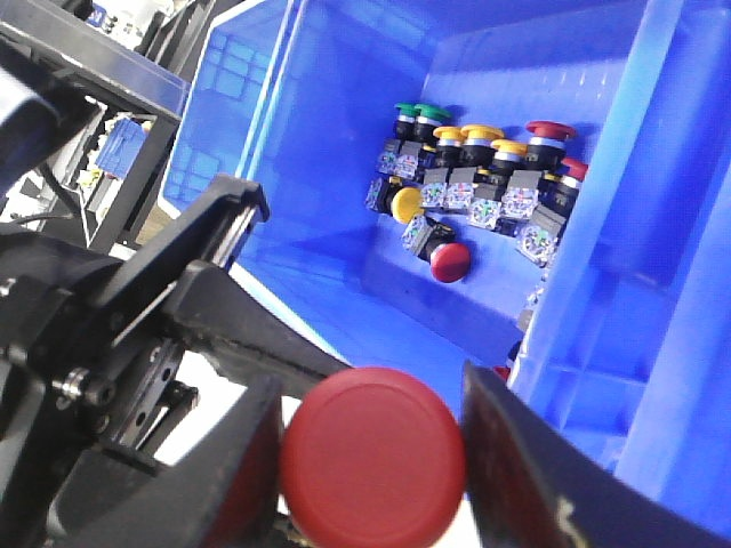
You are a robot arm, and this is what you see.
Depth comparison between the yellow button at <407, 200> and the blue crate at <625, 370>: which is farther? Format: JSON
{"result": "yellow button"}
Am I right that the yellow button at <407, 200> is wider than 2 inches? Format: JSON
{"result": false}
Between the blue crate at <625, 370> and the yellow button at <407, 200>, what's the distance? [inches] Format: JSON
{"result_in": 12.0}
